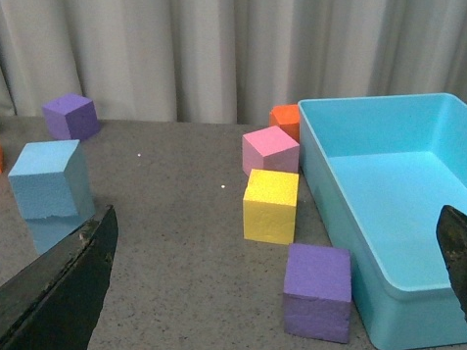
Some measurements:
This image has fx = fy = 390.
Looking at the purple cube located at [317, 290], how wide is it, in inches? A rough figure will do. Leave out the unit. 2
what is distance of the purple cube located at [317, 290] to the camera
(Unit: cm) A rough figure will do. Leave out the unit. 33
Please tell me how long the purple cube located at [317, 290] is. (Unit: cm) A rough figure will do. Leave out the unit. 8
